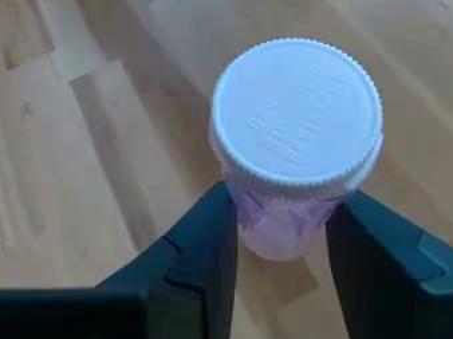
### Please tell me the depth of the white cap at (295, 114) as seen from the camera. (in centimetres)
6.7

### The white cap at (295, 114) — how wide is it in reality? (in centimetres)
2.6

